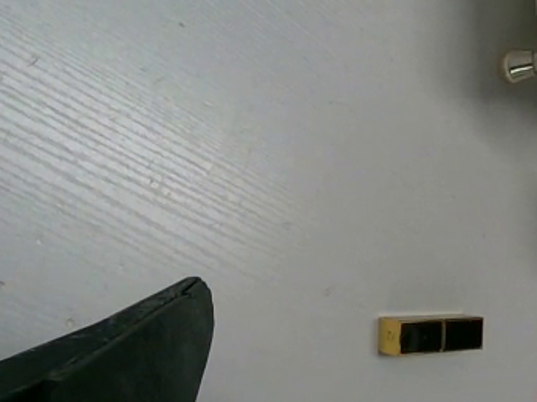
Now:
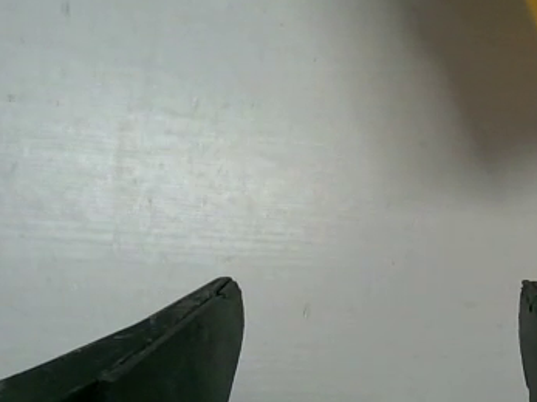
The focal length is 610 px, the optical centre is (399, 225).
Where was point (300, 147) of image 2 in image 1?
[375, 162]
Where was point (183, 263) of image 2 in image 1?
[258, 214]
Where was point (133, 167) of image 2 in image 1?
[253, 122]
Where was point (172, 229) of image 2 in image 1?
[261, 184]
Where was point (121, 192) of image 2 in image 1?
[236, 137]
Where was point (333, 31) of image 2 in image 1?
[429, 85]
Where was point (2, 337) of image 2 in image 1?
[101, 213]
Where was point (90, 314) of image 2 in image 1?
[175, 224]
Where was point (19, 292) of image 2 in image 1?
[129, 182]
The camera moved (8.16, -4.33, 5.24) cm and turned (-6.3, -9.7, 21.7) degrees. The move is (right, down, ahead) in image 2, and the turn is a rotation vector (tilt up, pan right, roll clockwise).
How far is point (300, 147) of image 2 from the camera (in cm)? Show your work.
Same point in image 1: (375, 162)
Lens distortion: small
Without the rotation = (375, 162) rotated by (6.3, 9.7, -21.7) degrees = (442, 88)
Shift in x = 442 − 300 = 142 px
Pixels from centre = 442 − 399 = 43 px
Depth = (focal length × move right − pixels from centre × move ahead) / shift = (610 × 8.16 − 43 × 5.24) / 142 = (4977.6 − 225.32) / 142 = 4752.28 / 142 = 33.5 cm
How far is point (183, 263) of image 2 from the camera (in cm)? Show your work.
Same point in image 1: (258, 214)
Lens distortion: small
Without the rotation = (258, 214) rotated by (6.3, 9.7, -21.7) degrees = (354, 182)
Shift in x = 354 − 183 = 171 px
Pixels from centre = 354 − 399 = -45 px
Depth = (focal length × move right − pixels from centre × move ahead) / shift = (610 × 8.16 − (-45) × 5.24) / 171 = (4977.6 − (-235.8)) / 171 = 5213.4 / 171 = 30.5 cm
